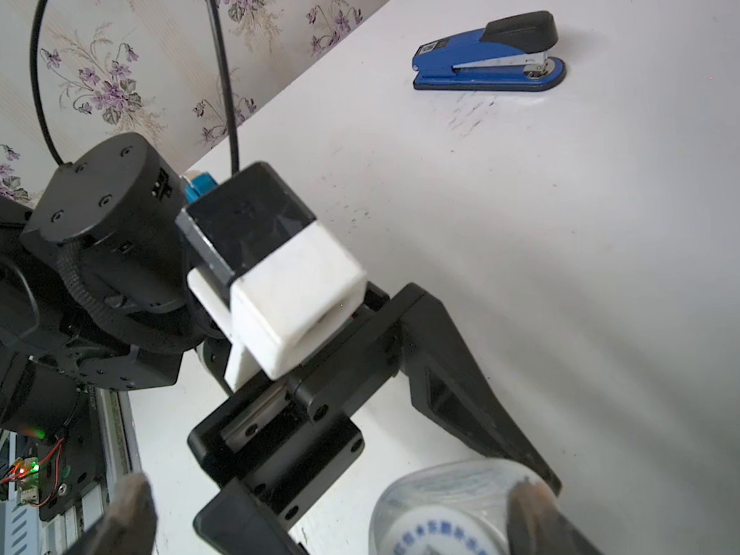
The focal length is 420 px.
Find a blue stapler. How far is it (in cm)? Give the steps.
Pixel: (494, 57)
Edges: (417, 75), (549, 48)
Span in the image = √((549 − 417)² + (75 − 48)²) = 135 px
Physical span ≈ 13.7 cm
Depth = focal length × physical span / span in the image = 420 × 13.7 / 135 = 42.6 cm
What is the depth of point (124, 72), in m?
0.595
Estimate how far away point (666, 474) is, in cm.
23.6
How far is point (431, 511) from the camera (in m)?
0.092
